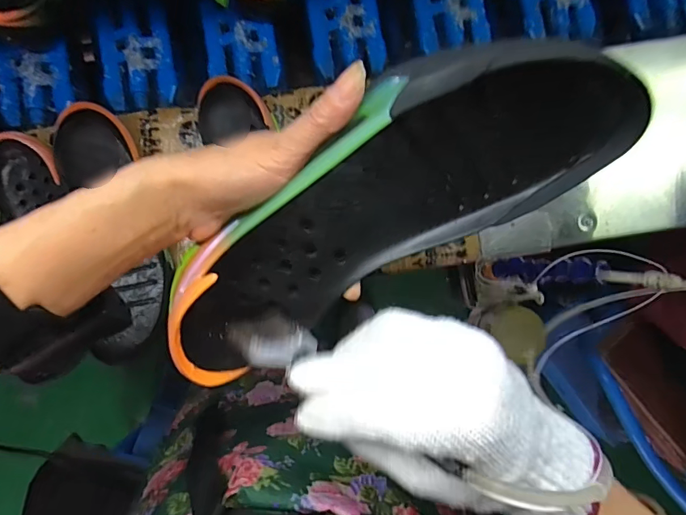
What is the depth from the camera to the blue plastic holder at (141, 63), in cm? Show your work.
Edges: (126, 2), (143, 109)
Real size across the view ≈ 14.3 cm
Size in the image = sqrt((143 - 126)^2 + (109 - 2)^2) = 108 px
Focal length ≈ 450 px
Distance = focal length * real size / size in the image = 450 * 14.3 / 108 = 59.6 cm
